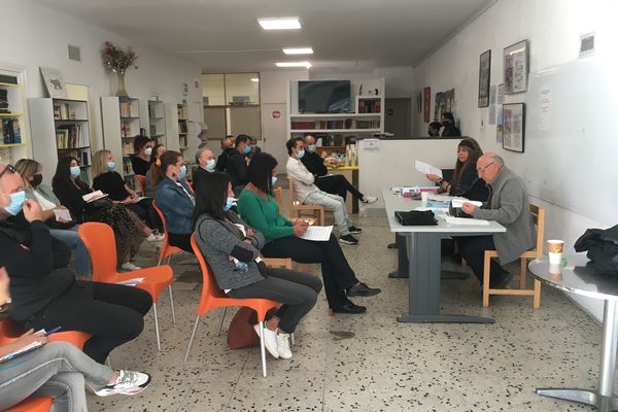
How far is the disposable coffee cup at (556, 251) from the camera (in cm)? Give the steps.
Endpoints: (555, 239), (555, 264)
Actual size ~ 12.0 cm
Apparent size = 264 - 239 = 25 px
Focal length ~ 500 px
Depth = focal length * actual size / apparent size = 500 * 12.0 / 25 = 240.0 cm
